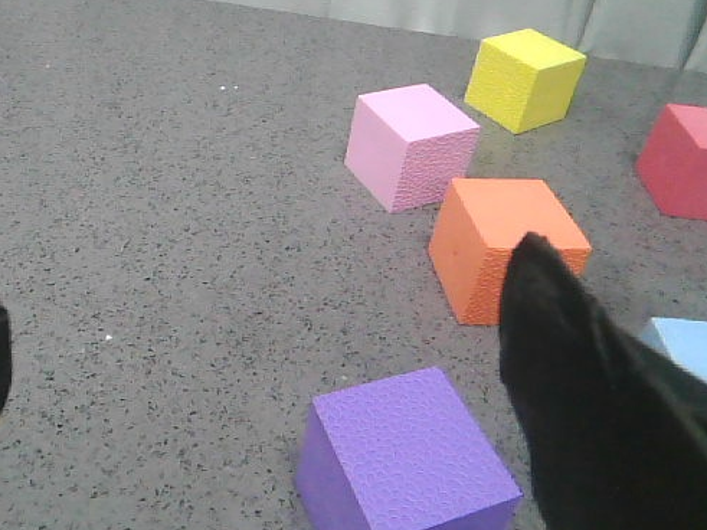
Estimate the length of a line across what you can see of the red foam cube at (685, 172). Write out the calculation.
Actual size ≈ 8.1 cm
Endpoints: (685, 105), (685, 216)
Size in pixels = 216 - 105 = 111 px
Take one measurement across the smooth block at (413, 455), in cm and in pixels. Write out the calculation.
Actual size ≈ 7.8 cm
Endpoints: (301, 455), (496, 455)
Size in pixels = 496 - 301 = 195 px
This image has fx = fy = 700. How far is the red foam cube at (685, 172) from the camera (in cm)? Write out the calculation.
Depth = focal length * actual size / size in pixels = 700 * 8.1 / 111 = 51.1 cm
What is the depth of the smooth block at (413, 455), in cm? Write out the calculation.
Depth = focal length * actual size / size in pixels = 700 * 7.8 / 195 = 28.0 cm
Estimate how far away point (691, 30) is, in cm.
70.6
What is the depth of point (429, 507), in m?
0.25
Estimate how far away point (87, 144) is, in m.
0.51
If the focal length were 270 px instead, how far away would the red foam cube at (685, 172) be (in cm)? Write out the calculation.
Depth = focal length * actual size / size in pixels = 270 * 8.1 / 111 = 19.7 cm
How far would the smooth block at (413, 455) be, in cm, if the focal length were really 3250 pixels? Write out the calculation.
Depth = focal length * actual size / size in pixels = 3250 * 7.8 / 195 = 130.0 cm
